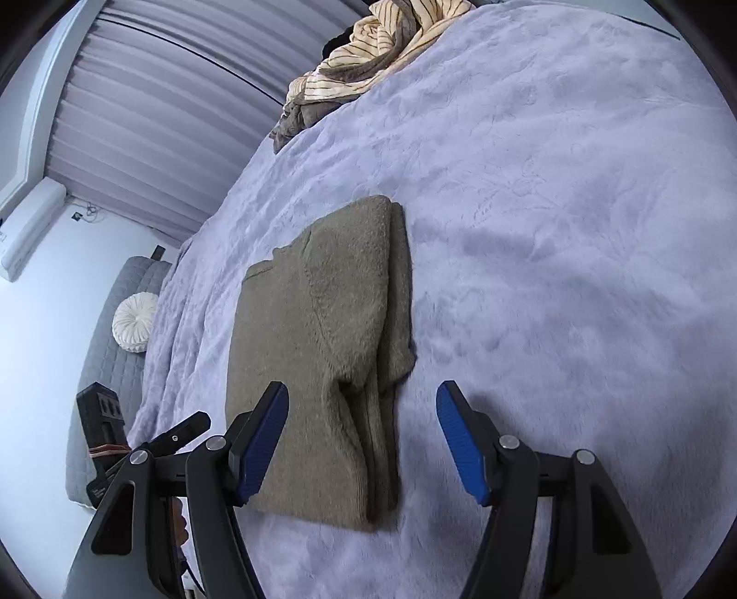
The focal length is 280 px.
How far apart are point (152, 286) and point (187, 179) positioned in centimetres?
80.5

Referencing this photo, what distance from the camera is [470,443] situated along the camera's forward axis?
7.7cm

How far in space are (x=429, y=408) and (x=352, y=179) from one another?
259mm

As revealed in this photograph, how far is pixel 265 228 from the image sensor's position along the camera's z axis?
1.609 feet

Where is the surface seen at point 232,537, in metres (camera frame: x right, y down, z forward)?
(-0.028, 0.048, 0.043)

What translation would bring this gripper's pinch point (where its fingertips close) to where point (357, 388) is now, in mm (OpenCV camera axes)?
(-3, 5, 28)

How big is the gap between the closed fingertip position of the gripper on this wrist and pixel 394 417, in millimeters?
44

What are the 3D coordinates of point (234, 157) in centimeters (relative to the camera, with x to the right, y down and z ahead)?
(-83.9, -104.2, 153.6)

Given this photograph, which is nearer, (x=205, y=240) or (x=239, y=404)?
(x=239, y=404)

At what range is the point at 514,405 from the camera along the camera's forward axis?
0.111 meters

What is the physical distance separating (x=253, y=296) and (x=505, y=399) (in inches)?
11.35

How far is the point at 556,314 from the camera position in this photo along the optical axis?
4.20 inches

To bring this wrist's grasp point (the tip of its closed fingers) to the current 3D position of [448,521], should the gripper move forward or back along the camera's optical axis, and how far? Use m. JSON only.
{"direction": "back", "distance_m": 0.024}

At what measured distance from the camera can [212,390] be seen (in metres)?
0.478

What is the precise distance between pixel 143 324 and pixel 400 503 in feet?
5.165

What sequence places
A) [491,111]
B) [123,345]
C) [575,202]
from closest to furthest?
[575,202]
[491,111]
[123,345]

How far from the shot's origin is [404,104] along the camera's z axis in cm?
26.3

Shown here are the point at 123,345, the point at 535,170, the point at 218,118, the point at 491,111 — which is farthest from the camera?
the point at 218,118

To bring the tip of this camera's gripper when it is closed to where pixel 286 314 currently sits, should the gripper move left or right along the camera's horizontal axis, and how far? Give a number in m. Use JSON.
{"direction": "left", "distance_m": 0.067}

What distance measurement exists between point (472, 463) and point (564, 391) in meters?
0.057

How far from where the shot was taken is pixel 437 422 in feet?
0.451

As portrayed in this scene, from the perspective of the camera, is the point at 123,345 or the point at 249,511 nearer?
the point at 249,511

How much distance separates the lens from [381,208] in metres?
0.218

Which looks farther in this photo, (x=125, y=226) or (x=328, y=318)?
(x=125, y=226)

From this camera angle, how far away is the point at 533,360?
11.1cm

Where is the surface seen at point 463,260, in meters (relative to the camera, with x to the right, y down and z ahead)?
(0.062, -0.033, 0.163)

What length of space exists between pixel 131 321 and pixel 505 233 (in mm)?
1672
